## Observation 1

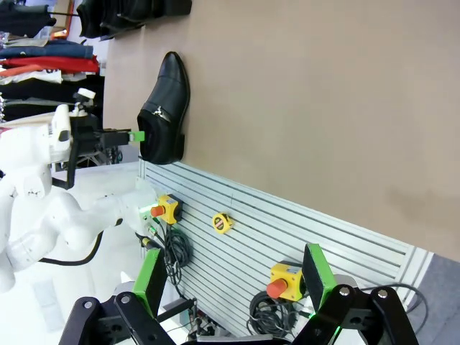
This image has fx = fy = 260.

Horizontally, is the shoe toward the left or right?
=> Left.
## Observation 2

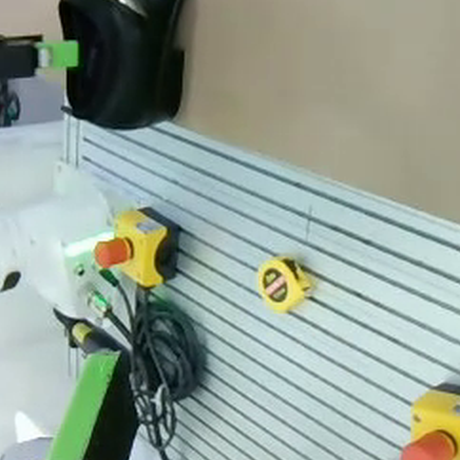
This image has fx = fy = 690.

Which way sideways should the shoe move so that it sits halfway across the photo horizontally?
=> Right.
